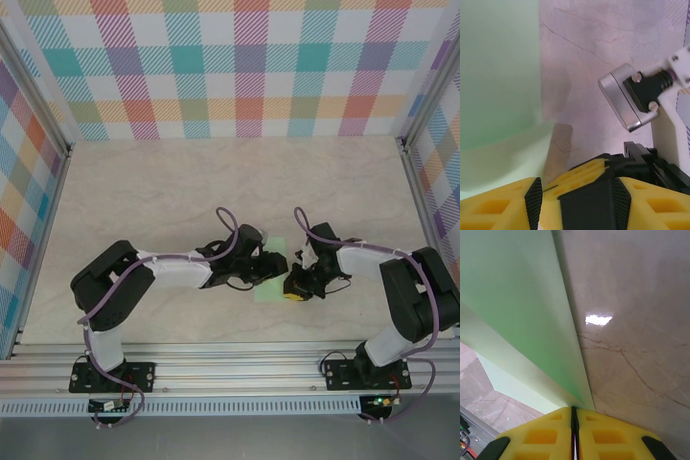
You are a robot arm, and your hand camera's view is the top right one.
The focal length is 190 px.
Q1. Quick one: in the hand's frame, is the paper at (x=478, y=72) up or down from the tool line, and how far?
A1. up by 0.049 meters

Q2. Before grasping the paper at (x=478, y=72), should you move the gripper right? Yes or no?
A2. no

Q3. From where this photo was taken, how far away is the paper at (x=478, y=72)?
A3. 0.100 meters

